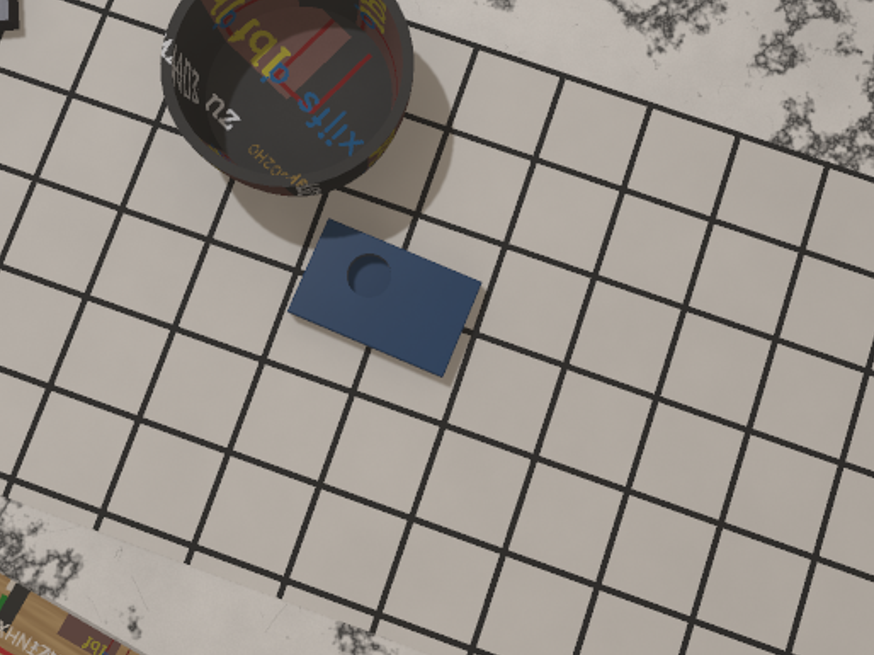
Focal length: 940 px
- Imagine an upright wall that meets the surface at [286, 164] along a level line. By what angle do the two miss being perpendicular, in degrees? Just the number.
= 0
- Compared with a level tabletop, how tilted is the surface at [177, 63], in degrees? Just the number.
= 83
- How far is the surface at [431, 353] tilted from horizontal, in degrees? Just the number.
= 0
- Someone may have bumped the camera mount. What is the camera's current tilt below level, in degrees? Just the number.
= 85
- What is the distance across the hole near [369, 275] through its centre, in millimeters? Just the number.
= 17
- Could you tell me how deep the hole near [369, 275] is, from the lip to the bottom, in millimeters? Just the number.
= 7
